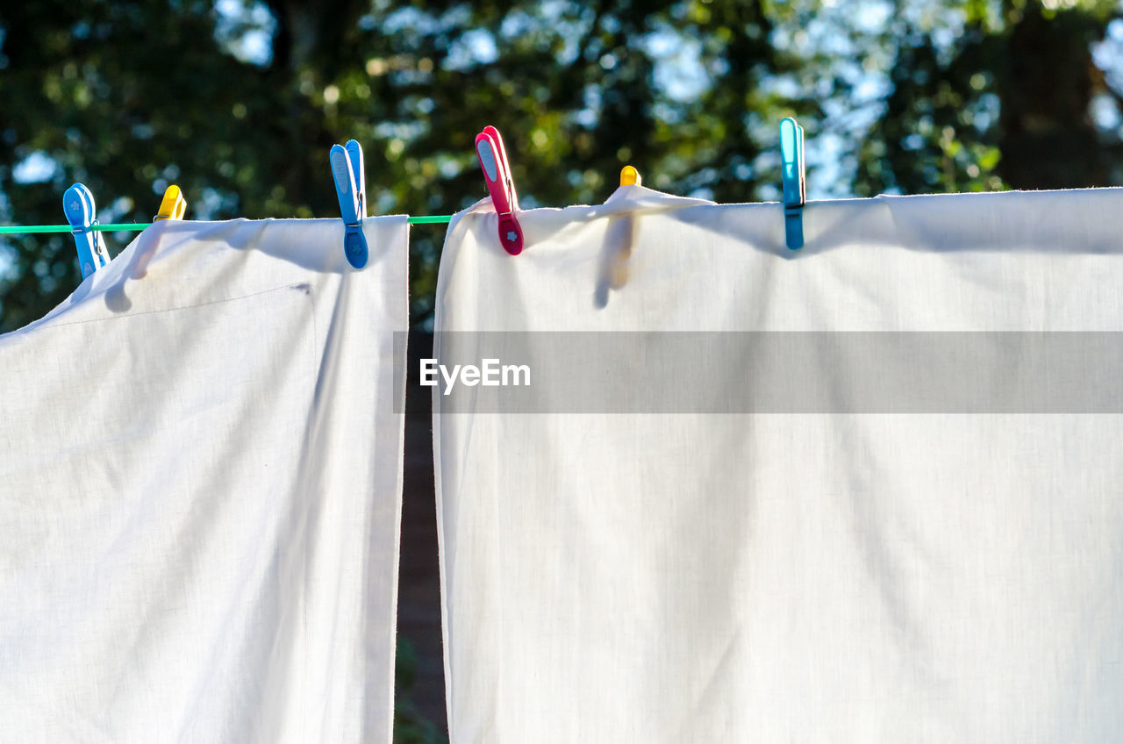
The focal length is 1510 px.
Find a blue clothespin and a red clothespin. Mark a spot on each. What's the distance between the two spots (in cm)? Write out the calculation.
Blue clothespin: pixel (792, 181), depth ≈ 82.6 cm
Red clothespin: pixel (500, 188), depth ≈ 85.4 cm
Gap across the image ≈ 16.1 cm
Depth gap = 85.4 - 82.6 = 2.8 cm
Straight-line distance = sqrt(gap across the image^2 + depth gap^2) = sqrt(16.1^2 + 2.8^2) = 16.3 cm
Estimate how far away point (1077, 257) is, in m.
0.831
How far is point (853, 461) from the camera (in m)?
0.845
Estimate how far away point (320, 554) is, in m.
0.878
